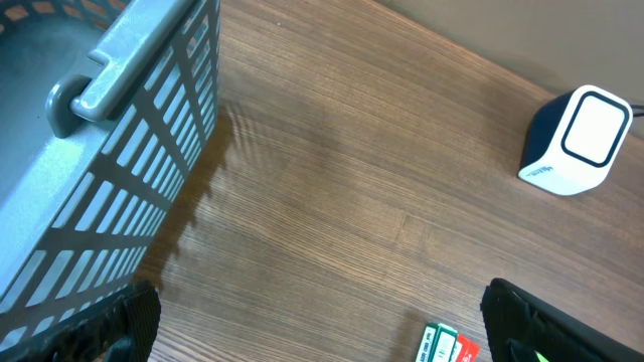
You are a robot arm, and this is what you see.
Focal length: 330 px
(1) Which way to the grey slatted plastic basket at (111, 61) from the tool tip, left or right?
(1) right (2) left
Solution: 2
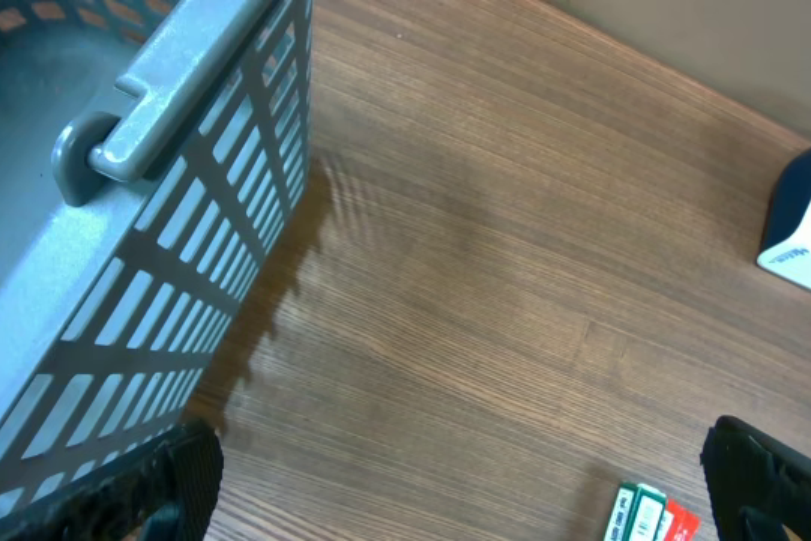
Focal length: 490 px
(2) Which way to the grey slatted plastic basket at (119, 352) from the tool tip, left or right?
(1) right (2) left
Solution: 2
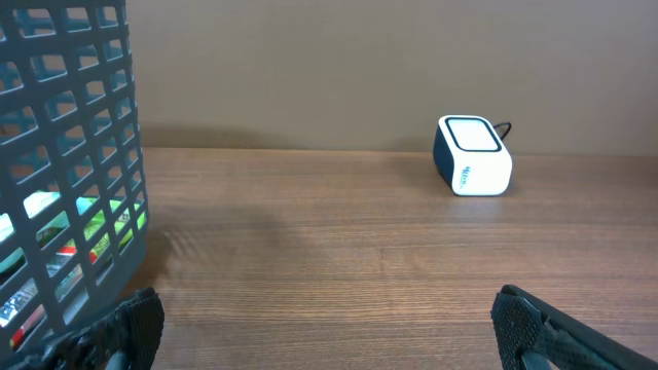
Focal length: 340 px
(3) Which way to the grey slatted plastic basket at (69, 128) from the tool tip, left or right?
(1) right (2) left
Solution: 2
